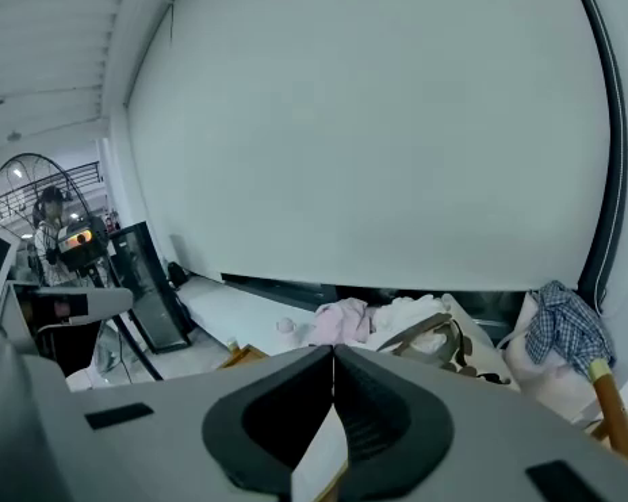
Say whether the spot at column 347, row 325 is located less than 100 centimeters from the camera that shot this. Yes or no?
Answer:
yes
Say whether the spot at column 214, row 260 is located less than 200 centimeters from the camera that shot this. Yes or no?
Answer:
yes
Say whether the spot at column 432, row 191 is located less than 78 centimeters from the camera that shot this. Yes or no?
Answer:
yes
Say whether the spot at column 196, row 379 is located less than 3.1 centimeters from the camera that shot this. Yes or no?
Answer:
no
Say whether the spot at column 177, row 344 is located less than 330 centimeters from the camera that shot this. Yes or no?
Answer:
yes
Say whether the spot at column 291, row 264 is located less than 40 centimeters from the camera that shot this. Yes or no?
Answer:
no
